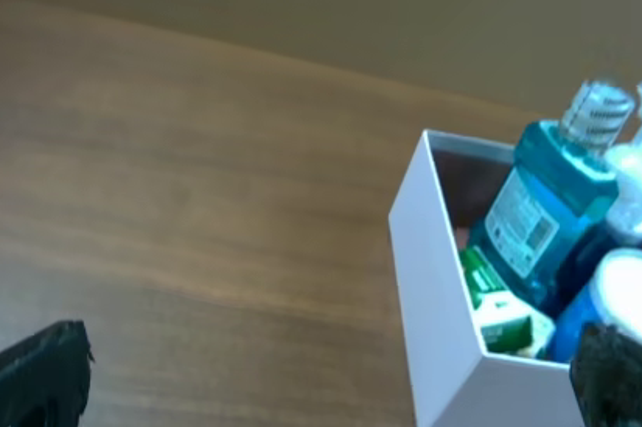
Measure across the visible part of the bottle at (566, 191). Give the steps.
True size ≈ 6.7 cm
Endpoints: (514, 160), (604, 214)
Size in pixels = √((604 - 514)² + (214 - 160)²) = 105 px
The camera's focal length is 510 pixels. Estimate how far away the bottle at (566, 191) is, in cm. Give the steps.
Distance = focal length · true size / size in pixels = 510 · 6.7 / 105 = 32.5 cm
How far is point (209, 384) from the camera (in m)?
0.284
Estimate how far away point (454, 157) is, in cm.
39.1
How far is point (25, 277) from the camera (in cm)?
31.1
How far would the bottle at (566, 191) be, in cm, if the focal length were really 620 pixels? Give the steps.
Distance = focal length · true size / size in pixels = 620 · 6.7 / 105 = 39.6 cm
